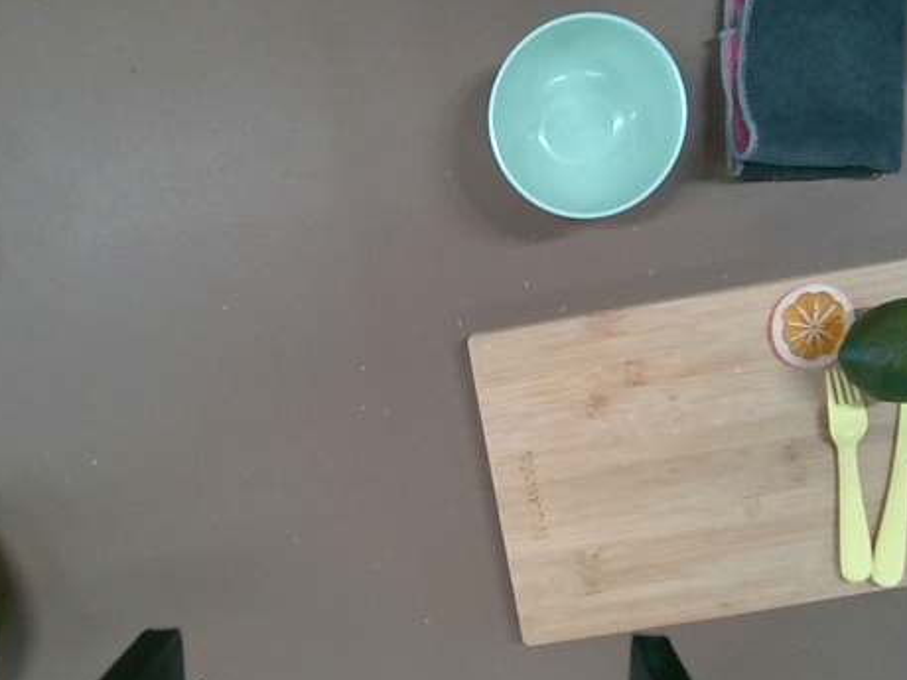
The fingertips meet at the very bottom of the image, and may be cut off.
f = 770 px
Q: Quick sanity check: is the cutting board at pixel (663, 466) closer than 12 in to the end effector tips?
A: No
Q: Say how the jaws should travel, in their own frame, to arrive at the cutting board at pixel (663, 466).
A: Right 6.1 in, down 1.9 in, forward 14.7 in
